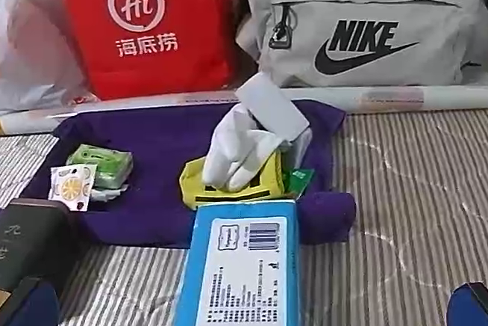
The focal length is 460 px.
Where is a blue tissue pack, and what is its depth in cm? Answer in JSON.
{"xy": [237, 319], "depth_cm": 31.0}
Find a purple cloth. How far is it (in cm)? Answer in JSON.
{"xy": [163, 140], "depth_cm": 60.2}
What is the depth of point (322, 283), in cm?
40.0
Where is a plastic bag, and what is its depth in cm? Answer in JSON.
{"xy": [5, 55], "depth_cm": 60.5}
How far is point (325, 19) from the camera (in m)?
0.591
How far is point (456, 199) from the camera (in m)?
0.464
